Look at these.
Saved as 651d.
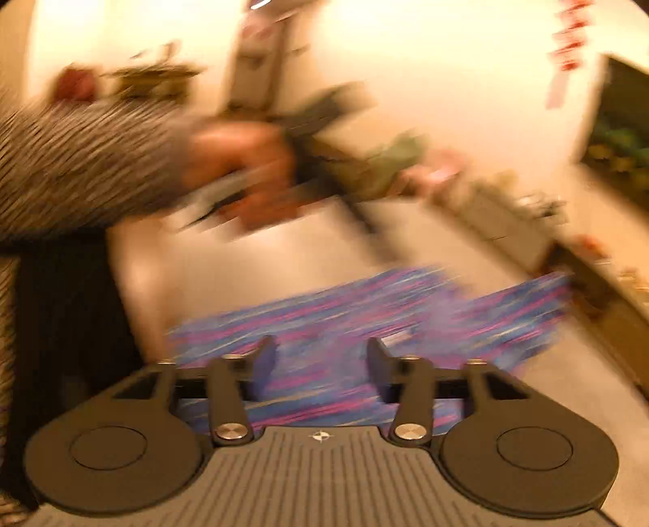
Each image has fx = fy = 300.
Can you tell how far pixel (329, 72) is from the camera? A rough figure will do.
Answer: 3.3 m
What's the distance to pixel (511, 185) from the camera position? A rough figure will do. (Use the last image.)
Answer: 1.8 m
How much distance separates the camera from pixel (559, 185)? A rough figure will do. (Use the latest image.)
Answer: 1.4 m
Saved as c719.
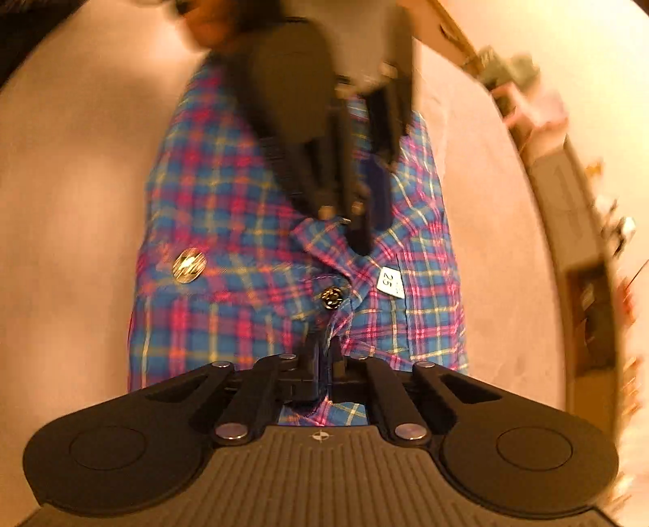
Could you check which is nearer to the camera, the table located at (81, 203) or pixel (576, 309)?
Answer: The table located at (81, 203)
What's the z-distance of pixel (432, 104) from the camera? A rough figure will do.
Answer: 0.4 m
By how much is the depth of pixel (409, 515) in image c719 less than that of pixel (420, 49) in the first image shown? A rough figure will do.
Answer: 2.1 m
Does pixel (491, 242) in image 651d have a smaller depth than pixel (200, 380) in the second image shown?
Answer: No
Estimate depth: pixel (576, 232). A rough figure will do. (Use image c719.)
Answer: 1.0 m
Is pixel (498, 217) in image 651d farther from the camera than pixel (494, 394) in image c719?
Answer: Yes
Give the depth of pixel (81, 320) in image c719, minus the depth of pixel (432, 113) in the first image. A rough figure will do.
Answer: -2.1 m
